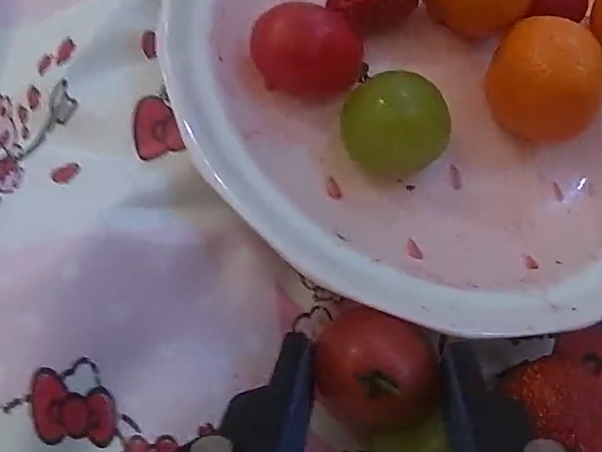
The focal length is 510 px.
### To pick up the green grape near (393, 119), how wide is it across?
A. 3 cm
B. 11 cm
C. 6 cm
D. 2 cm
A. 3 cm

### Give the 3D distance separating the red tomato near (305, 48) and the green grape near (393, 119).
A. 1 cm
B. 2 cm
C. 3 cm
C. 3 cm

